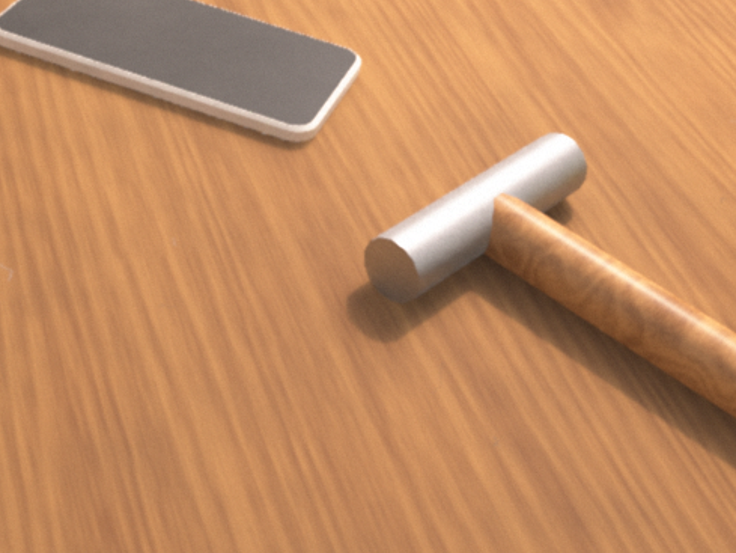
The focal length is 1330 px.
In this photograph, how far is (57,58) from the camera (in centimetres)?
57.9

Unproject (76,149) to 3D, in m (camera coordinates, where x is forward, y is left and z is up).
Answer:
(0.540, 0.119, 0.052)

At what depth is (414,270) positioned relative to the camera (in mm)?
484

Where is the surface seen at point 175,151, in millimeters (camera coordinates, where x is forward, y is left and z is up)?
(549, 80, 52)

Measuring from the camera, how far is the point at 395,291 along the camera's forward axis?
49.6 centimetres

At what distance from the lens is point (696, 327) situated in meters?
0.477

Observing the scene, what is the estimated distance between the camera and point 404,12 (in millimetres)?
666

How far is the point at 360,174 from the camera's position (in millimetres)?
557

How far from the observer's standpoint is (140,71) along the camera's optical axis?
575mm

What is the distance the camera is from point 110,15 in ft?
1.988

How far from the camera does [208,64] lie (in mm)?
588

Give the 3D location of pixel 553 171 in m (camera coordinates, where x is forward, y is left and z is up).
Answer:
(0.539, -0.074, 0.042)
